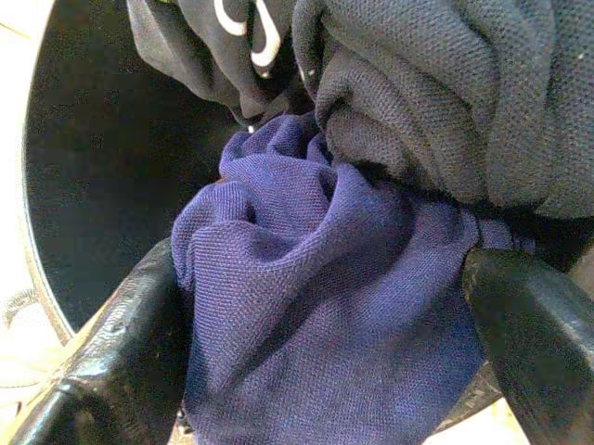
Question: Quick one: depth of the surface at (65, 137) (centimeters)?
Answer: Looks like 21.9 centimeters.

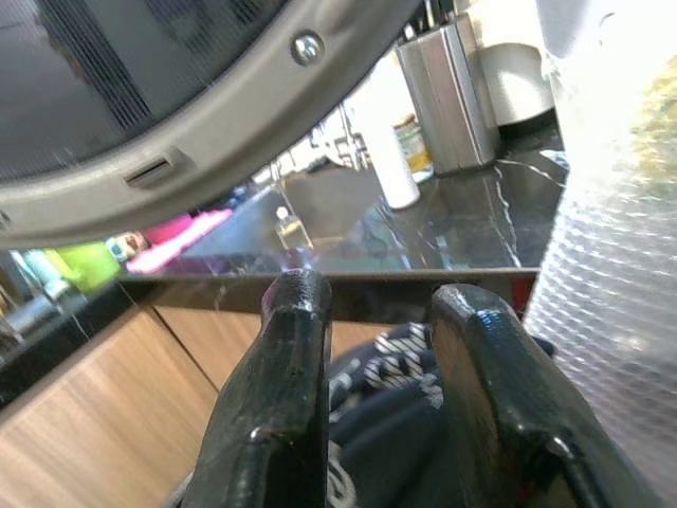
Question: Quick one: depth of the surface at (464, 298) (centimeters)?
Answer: Looks like 8.6 centimeters.

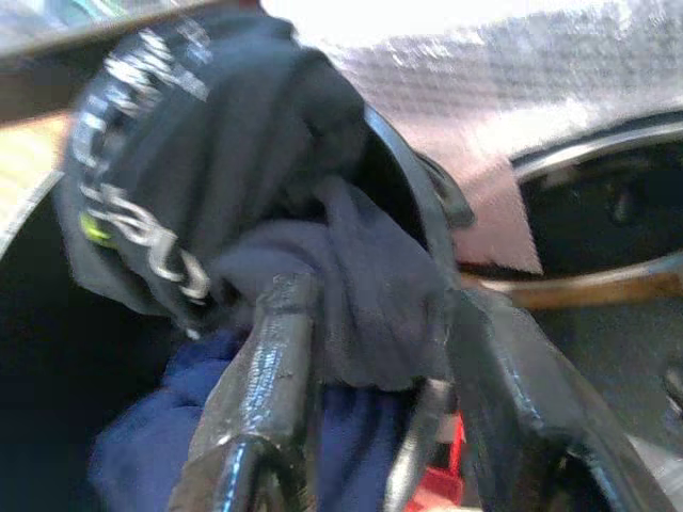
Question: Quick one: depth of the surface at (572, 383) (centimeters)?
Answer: Looks like 6.4 centimeters.

